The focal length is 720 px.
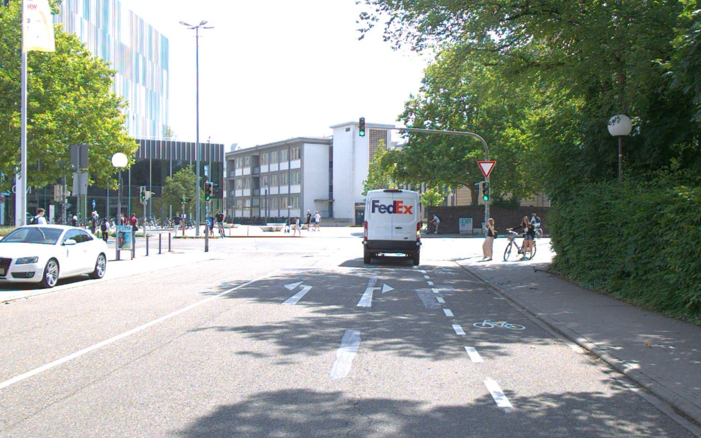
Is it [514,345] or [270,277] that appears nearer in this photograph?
[514,345]

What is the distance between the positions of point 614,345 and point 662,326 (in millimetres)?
1951

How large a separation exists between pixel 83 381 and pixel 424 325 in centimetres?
523

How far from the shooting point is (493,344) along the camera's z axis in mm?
9082

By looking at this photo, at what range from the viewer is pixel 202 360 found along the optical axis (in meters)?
7.87

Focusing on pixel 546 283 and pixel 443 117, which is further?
pixel 443 117

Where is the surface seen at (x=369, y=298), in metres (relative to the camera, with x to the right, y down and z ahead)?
(0.39, 1.51, 14.31)

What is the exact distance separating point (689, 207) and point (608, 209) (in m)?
4.14

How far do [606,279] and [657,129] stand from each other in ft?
14.9

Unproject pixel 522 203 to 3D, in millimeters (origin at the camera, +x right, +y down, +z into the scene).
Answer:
(18917, -1668, 78538)

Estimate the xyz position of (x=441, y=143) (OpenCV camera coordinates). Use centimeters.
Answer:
(794, -629, 6232)

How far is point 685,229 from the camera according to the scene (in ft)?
36.4

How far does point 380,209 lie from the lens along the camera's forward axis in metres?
24.7

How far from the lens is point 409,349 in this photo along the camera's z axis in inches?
341

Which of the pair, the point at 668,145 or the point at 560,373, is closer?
the point at 560,373

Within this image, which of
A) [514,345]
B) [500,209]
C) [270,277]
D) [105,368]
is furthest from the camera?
[500,209]

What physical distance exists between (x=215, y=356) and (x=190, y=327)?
2.33m

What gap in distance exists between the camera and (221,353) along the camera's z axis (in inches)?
324

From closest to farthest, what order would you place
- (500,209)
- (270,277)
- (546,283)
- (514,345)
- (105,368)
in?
(105,368) < (514,345) < (546,283) < (270,277) < (500,209)

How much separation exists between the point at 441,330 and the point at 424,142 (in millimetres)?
53605

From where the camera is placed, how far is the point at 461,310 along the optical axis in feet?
41.4

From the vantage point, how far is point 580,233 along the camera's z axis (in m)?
17.9

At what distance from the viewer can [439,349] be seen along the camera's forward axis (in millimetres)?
8735
